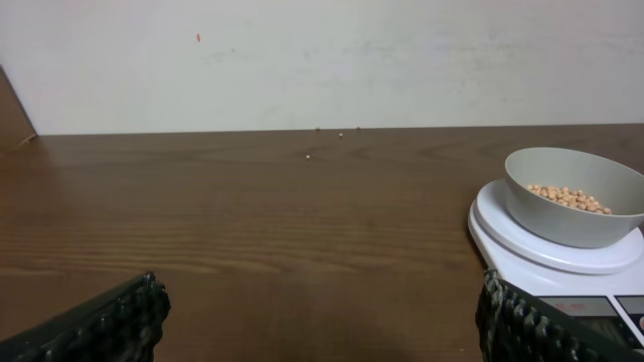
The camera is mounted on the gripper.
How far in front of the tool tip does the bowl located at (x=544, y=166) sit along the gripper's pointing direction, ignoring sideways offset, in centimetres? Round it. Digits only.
24
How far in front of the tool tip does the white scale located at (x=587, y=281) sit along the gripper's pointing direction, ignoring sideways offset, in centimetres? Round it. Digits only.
14
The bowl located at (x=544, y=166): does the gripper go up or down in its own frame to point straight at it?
down
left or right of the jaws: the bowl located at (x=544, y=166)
right
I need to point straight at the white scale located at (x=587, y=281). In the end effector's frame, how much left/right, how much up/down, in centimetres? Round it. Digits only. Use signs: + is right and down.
(22, 12)
